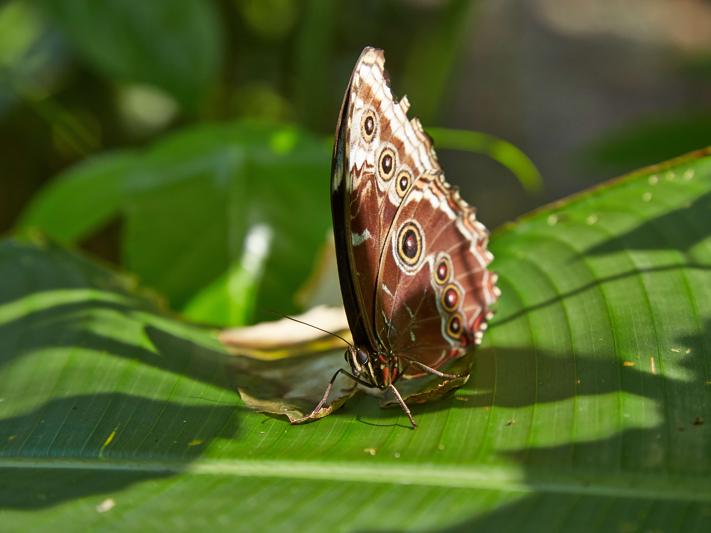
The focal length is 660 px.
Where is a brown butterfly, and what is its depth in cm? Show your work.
Pixel: (402, 243)
Edge pixels: (368, 50), (416, 428)
Span in the image = sqrt((416 - 368)**2 + (428 - 50)**2) = 381 px
Real span ~ 8.1 cm
Depth = focal length * real span / span in the image = 660 * 8.1 / 381 = 14.0 cm
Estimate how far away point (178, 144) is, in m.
0.20
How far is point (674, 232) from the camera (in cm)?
13.9
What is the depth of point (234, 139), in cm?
20.2
